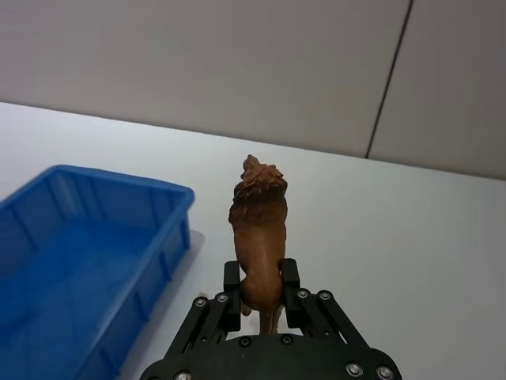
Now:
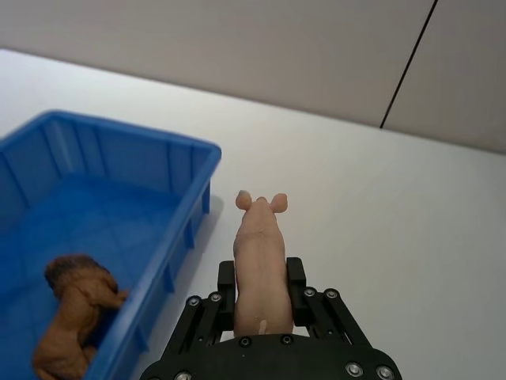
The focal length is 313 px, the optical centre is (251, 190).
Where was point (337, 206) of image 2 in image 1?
[310, 237]
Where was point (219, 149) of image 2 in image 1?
[192, 191]
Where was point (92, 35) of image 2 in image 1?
[102, 90]
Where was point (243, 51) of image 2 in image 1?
[231, 96]
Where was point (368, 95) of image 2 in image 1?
[348, 128]
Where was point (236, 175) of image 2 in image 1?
[219, 211]
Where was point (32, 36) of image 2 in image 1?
[53, 95]
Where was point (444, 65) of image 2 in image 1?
[415, 97]
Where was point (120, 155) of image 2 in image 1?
[112, 200]
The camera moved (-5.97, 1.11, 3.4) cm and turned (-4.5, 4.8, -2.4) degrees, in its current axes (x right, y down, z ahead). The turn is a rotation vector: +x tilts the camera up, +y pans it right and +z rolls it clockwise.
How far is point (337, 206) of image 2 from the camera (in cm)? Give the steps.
Same point in image 1: (310, 237)
Lens distortion: small
Without the rotation = (310, 237) rotated by (4.5, -4.8, 2.4) degrees = (281, 214)
Disparity in x = 281 - 337 = -56 px
Pixels from centre = 281 - 251 = 30 px
Depth = (focal length * move right - pixels from centre * move ahead) / disparity = (313 * (-5.97) - 30 * 3.4) / (-56) = (-1868.61 - 102) / (-56) = -1970.61 / (-56) = 35.2 cm
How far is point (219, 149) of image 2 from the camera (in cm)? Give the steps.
Same point in image 1: (192, 191)
Lens distortion: small
Without the rotation = (192, 191) rotated by (4.5, -4.8, 2.4) degrees = (165, 163)
Disparity in x = 165 - 219 = -54 px
Pixels from centre = 165 - 251 = -86 px
Depth = (focal length * move right - pixels from centre * move ahead) / disparity = (313 * (-5.97) - (-86) * 3.4) / (-54) = (-1868.61 - (-292.4)) / (-54) = -1576.21 / (-54) = 29.2 cm
